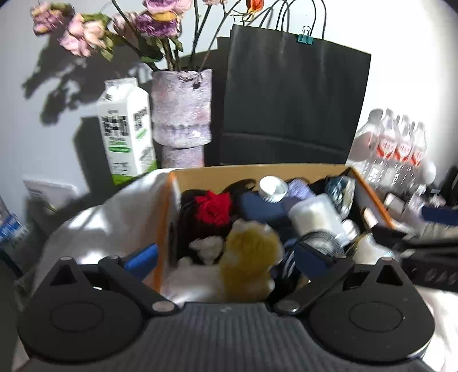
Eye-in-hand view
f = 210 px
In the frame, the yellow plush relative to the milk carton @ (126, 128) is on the right.
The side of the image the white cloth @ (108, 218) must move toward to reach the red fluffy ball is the right.
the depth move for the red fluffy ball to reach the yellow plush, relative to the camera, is closer
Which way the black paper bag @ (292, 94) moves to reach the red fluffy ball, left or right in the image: left.
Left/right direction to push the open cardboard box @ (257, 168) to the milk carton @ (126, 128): left.
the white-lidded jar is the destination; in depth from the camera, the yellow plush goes farther
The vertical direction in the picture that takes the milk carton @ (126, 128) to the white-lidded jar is down.
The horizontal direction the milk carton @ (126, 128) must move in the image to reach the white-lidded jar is right.
